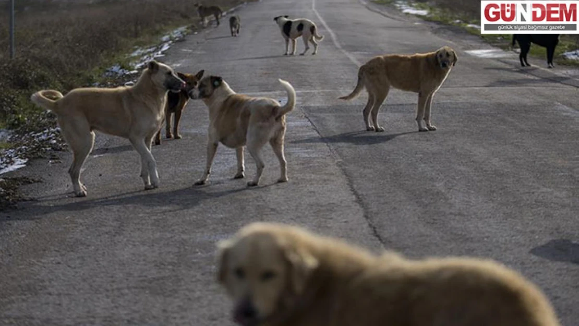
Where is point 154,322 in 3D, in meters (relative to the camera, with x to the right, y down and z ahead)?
(-0.88, 1.04, 6.80)

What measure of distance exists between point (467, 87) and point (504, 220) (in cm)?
1227

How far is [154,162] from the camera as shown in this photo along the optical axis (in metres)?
11.9

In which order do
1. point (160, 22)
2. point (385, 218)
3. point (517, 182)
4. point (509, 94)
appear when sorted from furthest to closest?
point (160, 22) > point (509, 94) > point (517, 182) > point (385, 218)

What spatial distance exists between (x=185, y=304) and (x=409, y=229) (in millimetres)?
2650

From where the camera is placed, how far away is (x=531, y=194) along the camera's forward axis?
35.3 feet

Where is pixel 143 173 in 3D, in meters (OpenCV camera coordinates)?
(-1.63, 0.12, 11.73)

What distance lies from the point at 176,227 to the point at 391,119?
7.94 meters

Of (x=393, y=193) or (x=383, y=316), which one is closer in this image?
(x=383, y=316)

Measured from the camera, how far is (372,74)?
16469 millimetres

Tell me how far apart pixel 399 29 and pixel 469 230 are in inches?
1273

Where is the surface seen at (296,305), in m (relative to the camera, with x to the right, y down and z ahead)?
(0.03, 0.59, 4.33)

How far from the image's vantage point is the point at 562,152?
44.4ft

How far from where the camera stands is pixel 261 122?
11648mm

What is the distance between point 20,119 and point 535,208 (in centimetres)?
1093

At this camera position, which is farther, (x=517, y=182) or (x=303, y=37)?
(x=303, y=37)

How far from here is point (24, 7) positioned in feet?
260

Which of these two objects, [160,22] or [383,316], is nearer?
[383,316]

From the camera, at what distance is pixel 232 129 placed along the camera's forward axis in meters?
12.0

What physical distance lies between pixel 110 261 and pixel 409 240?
2.45m

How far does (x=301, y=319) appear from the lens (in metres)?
4.39

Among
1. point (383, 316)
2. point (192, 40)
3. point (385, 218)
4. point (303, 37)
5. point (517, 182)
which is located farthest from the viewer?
point (192, 40)

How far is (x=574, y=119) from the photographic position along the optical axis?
54.3 feet
